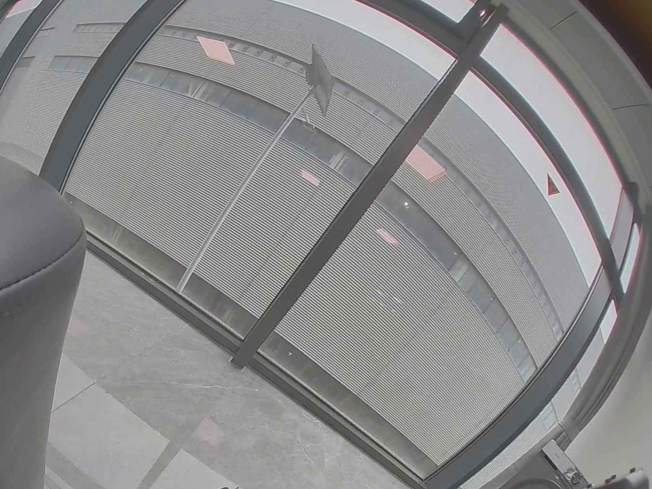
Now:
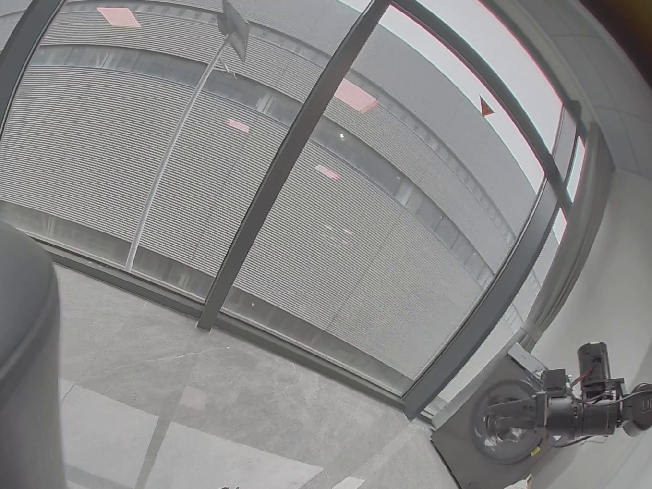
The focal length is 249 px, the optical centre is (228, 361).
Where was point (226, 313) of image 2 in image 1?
[263, 356]
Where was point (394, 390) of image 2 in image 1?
[417, 471]
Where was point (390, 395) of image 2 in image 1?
[412, 475]
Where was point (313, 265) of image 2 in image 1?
[358, 327]
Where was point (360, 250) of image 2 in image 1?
[408, 319]
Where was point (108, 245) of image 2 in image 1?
[165, 265]
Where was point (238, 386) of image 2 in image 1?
[257, 432]
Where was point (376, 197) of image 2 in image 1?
[431, 268]
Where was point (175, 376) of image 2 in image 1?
[196, 406]
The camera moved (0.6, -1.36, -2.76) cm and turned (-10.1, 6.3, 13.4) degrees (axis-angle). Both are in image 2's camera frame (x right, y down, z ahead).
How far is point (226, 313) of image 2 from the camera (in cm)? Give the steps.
In image 1: (263, 356)
Lens distortion: small
Corrected for the turn = (263, 356) rotated by (10.1, -6.3, -13.4) degrees = (229, 307)
Shift in y = 307 - 313 = -6 px, too small to triangulate
Depth ~ 125.2 cm
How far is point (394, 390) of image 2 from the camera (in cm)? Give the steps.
In image 1: (417, 471)
Lens distortion: too large to triangulate
Depth ~ 151.4 cm
